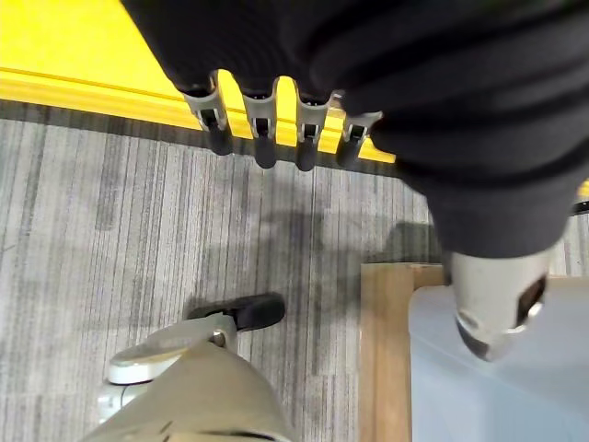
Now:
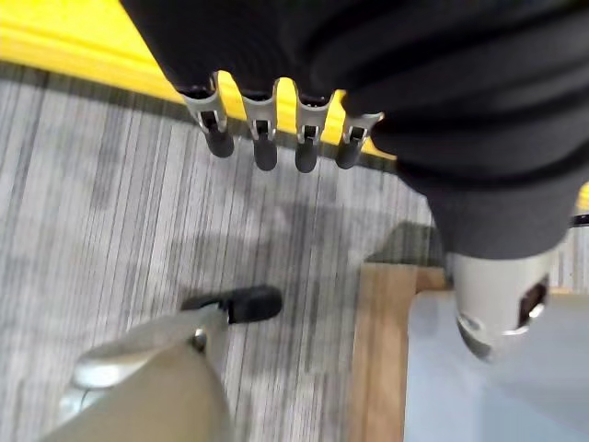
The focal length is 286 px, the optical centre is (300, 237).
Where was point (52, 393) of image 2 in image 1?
[69, 406]
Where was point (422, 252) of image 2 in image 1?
[422, 250]
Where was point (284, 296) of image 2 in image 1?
[287, 302]
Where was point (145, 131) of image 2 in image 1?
[143, 154]
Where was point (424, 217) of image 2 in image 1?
[422, 216]
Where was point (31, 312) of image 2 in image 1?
[46, 332]
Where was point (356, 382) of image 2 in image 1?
[364, 382]
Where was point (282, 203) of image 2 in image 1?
[279, 211]
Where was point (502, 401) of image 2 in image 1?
[500, 390]
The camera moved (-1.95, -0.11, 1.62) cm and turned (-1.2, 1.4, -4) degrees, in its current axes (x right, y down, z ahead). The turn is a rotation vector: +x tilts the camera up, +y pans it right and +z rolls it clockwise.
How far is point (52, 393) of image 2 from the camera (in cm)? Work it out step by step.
Same point in image 1: (69, 406)
Lens distortion: small
Corrected for the turn = (69, 406) rotated by (1.2, -1.4, 4) degrees = (49, 385)
Shift in y = 385 - 393 = -8 px, too small to triangulate
Depth ≈ 49.9 cm
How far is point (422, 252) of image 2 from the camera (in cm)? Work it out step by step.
Same point in image 1: (422, 250)
Lens distortion: small
Corrected for the turn = (422, 250) rotated by (1.2, -1.4, 4) degrees = (413, 252)
Shift in x = 413 - 422 = -9 px, too small to triangulate
Depth ≈ 66.1 cm
